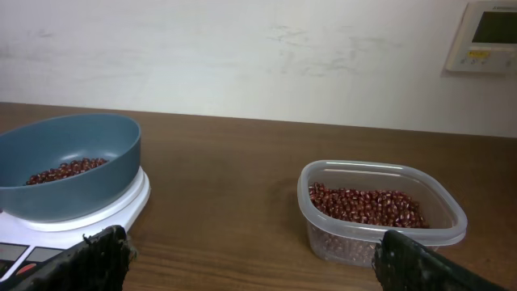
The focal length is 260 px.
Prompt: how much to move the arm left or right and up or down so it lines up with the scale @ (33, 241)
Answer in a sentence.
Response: For the TCP to aim directly at the scale @ (33, 241), the required in-plane correction is 23.6 cm to the left and 13.6 cm down.

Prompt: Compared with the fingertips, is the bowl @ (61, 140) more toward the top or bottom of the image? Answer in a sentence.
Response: The bowl @ (61, 140) is closer to the top edge than the fingertips.

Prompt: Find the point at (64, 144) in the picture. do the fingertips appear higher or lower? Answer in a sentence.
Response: In the picture, the fingertips appear lower than the point at (64, 144).

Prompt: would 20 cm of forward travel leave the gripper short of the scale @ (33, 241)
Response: No.

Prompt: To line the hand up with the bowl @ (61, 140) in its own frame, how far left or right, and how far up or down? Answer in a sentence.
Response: The sideways and vertical offset from the gripper's axis to the bowl @ (61, 140) is 27.2 cm to the left and 7.3 cm down.

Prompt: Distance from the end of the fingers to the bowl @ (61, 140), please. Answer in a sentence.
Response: The bowl @ (61, 140) lies roughly 38.2 cm from the fingertips.

